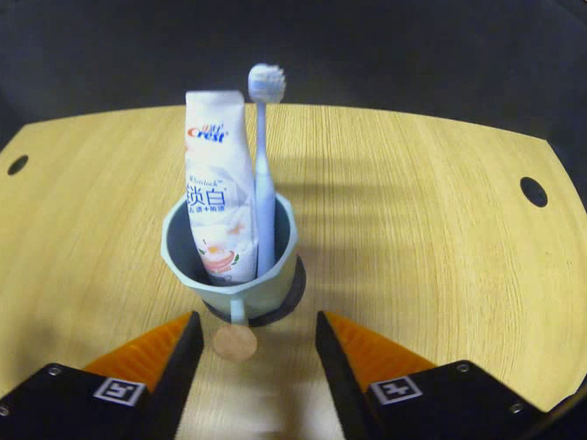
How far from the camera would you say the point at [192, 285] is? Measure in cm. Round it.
13
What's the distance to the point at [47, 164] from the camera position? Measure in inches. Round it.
12
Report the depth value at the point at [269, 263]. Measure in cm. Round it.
16
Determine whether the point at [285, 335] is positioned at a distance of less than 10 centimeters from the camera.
No.
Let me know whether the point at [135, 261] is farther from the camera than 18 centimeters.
Yes.
